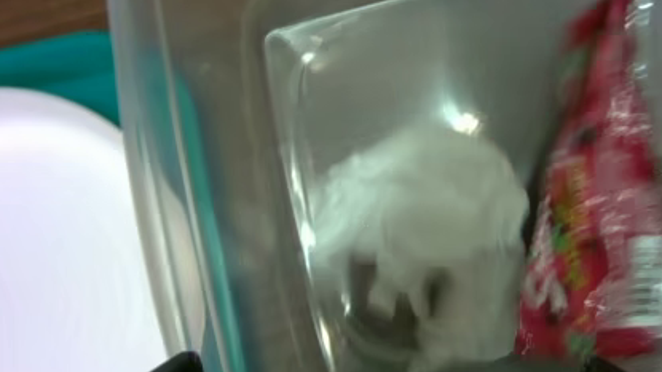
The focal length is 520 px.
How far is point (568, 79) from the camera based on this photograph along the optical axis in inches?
8.00

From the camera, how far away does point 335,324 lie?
221mm

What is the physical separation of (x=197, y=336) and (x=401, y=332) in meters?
0.08

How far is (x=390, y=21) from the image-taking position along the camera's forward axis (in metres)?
0.23

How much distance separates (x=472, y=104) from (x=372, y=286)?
8.9cm

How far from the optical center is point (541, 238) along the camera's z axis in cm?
18.0

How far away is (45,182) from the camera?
245mm

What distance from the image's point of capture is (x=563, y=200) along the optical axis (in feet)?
0.58

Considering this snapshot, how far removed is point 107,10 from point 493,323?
0.22m

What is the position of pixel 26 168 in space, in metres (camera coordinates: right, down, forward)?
(-0.135, -0.008, 0.246)

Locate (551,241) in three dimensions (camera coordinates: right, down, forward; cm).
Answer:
(7.9, 2.0, 17.8)

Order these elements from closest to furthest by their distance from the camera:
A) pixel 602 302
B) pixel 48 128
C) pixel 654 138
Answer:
pixel 602 302 < pixel 654 138 < pixel 48 128

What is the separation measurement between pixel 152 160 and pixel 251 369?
97mm

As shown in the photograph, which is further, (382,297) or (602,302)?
(382,297)

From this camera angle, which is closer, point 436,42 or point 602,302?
point 602,302

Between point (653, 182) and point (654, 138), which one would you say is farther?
point (654, 138)

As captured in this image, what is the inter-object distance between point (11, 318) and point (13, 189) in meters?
0.06

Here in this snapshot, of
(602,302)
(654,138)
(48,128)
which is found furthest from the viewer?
(48,128)

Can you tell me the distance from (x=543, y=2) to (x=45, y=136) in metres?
0.22

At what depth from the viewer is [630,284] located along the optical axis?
0.17 m

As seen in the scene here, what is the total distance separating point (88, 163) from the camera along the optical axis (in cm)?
23.9

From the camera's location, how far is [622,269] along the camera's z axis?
0.17 m

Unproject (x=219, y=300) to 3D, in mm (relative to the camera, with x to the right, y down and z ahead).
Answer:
(-45, 47, 218)
